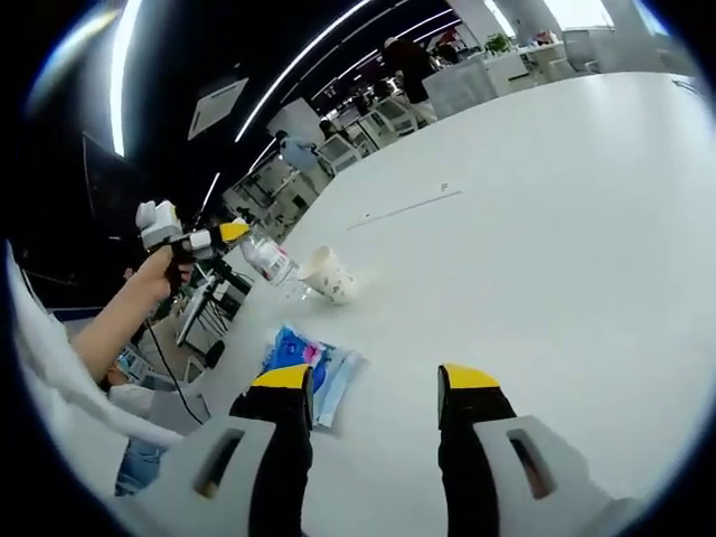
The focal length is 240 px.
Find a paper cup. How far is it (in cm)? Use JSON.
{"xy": [324, 274], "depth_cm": 33.3}
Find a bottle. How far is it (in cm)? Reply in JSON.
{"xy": [262, 252], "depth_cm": 34.9}
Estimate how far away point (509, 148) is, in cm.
37.4
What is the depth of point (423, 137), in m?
0.76
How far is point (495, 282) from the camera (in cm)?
22.8
